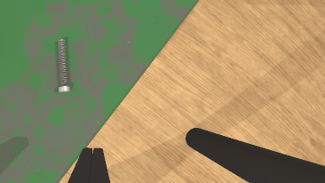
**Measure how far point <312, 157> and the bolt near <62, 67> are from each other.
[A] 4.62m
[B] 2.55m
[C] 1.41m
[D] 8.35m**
C

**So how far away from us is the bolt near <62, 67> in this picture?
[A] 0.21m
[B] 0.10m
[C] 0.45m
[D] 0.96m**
A

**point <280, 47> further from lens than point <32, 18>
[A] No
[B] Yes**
B

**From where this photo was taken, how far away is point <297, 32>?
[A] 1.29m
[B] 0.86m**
A

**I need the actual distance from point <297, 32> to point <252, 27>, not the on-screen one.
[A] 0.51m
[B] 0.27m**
B

